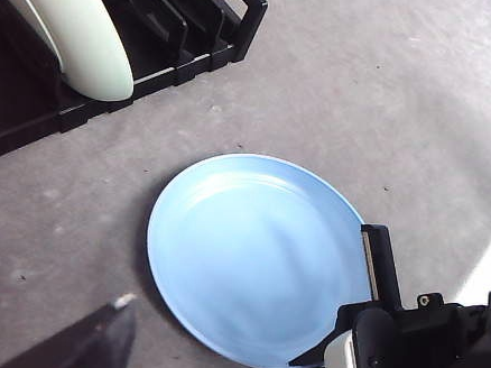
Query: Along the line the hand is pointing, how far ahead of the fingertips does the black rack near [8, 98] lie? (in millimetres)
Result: 308 mm
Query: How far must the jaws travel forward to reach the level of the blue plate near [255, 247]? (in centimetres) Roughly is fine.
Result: 29 cm
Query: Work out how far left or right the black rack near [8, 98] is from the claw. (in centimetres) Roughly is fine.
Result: left by 25 cm
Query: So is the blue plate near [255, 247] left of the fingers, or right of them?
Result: left
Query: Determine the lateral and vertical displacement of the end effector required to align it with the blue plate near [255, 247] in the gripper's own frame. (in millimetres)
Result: left by 51 mm, down by 133 mm
